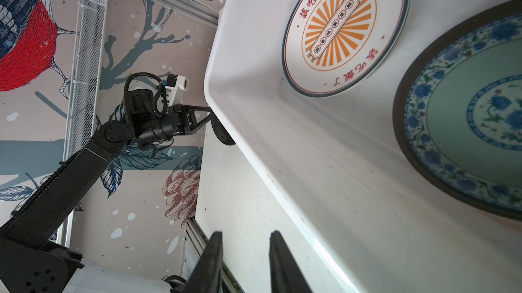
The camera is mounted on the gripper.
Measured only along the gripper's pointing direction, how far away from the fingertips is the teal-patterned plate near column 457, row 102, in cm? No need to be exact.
10 cm.
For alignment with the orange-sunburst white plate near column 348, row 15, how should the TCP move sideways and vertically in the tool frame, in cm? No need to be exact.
14 cm right and 10 cm up.
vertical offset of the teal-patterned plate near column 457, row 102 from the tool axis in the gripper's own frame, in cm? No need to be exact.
3 cm up.
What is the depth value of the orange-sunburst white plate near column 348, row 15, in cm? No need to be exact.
26 cm.
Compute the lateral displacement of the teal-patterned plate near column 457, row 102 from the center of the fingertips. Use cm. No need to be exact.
19 cm right.
